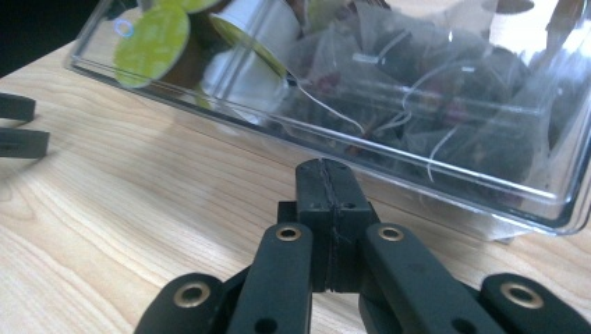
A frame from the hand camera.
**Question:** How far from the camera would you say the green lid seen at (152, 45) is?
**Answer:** Roughly 16.3 centimetres.

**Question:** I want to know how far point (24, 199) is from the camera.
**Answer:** The camera is 23.4 centimetres from point (24, 199).

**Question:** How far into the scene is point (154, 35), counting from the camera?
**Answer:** Point (154, 35) sits about 16.6 centimetres away.

